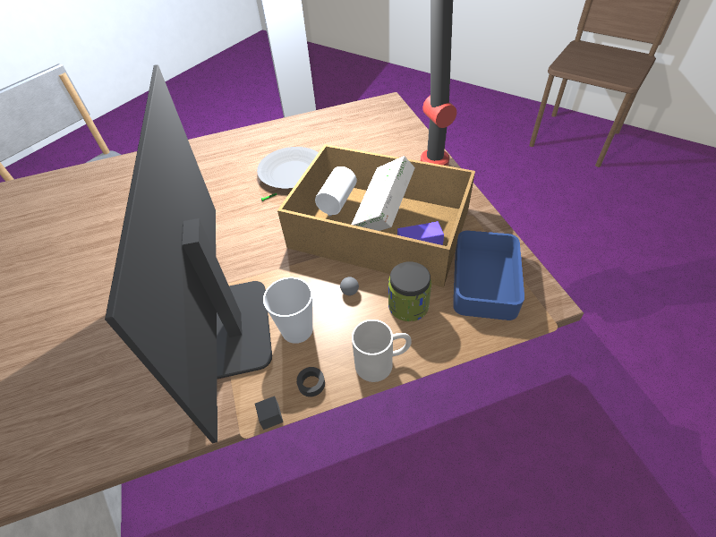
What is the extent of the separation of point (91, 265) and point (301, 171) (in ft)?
1.89

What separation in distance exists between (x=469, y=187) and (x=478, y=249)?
0.470 feet

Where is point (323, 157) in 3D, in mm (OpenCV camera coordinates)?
(-87, -281, 1113)

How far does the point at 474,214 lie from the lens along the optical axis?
1098mm

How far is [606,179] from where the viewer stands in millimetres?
2391

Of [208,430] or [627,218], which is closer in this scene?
[208,430]

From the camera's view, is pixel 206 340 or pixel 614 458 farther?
pixel 614 458

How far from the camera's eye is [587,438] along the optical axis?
1516mm

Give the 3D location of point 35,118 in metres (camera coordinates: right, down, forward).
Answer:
(-1.244, -0.578, 1.703)

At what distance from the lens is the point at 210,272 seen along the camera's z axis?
2.429ft

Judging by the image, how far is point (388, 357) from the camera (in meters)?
0.78

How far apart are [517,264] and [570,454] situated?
928 millimetres

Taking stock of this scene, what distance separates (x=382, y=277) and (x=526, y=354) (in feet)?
3.35

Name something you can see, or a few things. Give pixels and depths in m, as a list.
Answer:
- mug (373, 343): 0.846 m
- jar (409, 291): 0.828 m
- monitor (181, 275): 0.652 m

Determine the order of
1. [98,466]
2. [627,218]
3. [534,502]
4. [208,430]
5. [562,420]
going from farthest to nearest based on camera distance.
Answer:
[627,218] → [562,420] → [534,502] → [98,466] → [208,430]

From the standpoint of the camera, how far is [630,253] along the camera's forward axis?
204.3 centimetres

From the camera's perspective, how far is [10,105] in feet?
5.31

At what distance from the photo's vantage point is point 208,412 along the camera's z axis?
2.145ft
